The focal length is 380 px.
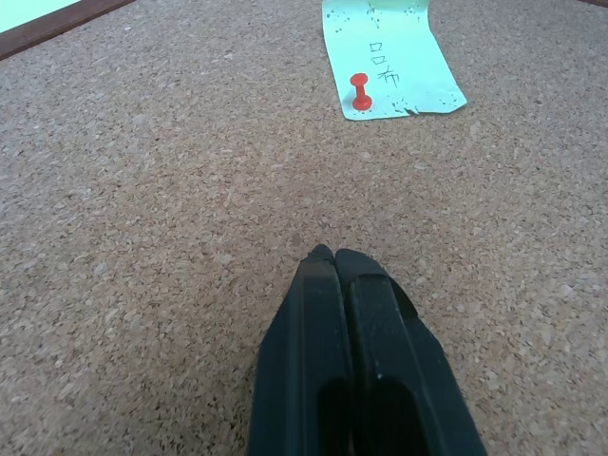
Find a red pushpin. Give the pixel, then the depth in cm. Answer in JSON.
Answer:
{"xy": [361, 90], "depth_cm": 14.5}

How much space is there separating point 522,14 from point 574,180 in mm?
121

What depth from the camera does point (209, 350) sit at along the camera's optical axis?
0.304 feet

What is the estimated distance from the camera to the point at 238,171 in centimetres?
12.7

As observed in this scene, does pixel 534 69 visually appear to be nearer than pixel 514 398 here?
No

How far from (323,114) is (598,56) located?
13.7cm

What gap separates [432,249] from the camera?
0.110 meters

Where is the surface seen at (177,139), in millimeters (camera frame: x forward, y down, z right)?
(135, -34, -46)

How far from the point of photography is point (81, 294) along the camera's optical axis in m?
0.100

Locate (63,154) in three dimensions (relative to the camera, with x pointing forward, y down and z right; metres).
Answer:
(0.131, -0.027, -0.085)

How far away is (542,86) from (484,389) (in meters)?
0.135

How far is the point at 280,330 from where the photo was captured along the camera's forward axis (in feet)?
0.234

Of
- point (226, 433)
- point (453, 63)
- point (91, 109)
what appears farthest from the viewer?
point (453, 63)

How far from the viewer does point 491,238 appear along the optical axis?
0.112 meters

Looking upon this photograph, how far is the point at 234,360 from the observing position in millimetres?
91

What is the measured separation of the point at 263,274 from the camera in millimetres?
105

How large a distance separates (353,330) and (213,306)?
4.8 cm

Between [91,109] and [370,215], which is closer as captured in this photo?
[370,215]
